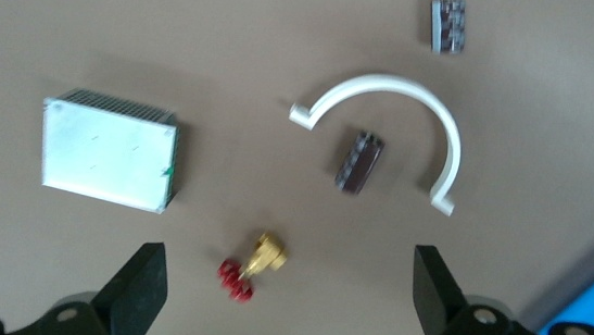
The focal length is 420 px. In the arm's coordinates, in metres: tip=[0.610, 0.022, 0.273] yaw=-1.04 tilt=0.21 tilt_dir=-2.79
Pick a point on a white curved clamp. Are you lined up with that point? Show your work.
White curved clamp: at (304, 116)
Where the gripper would land: (315, 91)
Offset right in the image: about -0.010 m
Offset up in the image: about -0.019 m
Image right, in the arm's axes = (cos(yaw), sin(yaw)) = (cos(-1.04), sin(-1.04)) = (0.506, -0.862)
Image up, in the arm's axes = (-sin(yaw), cos(yaw)) = (0.862, 0.506)
Move = offset right * image right + offset up * image up = -0.010 * (0.506, -0.862) + (-0.019) * (0.862, 0.506) = (-0.021, -0.001) m
Goal = tip + move = (0.610, 0.022) + (-0.021, -0.001) = (0.589, 0.021) m
Distance to move = sqrt((-0.021)^2 + (-0.001)^2) = 0.021 m
Lined up (within 0.02 m)? 0.021 >= 0.02, so no
